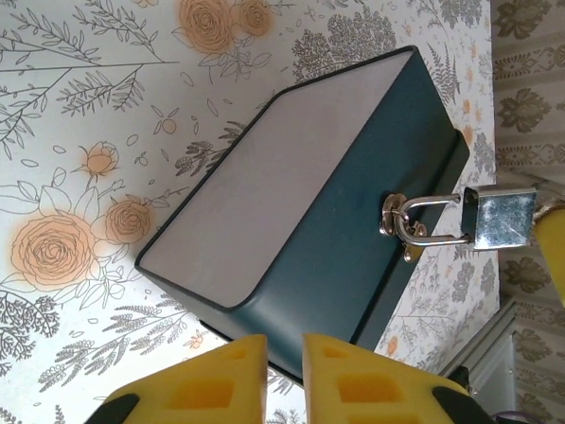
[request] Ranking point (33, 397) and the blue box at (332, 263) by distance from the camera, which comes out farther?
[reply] The more distant is point (33, 397).
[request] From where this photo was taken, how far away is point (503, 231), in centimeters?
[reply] That's 16.9 centimeters.
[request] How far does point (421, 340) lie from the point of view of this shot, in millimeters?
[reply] Its depth is about 463 millimeters.
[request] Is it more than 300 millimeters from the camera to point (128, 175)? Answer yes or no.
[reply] no
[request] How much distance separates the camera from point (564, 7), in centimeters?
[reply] Around 51.9 centimeters.
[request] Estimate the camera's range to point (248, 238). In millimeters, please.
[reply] Close to 160 millimeters.
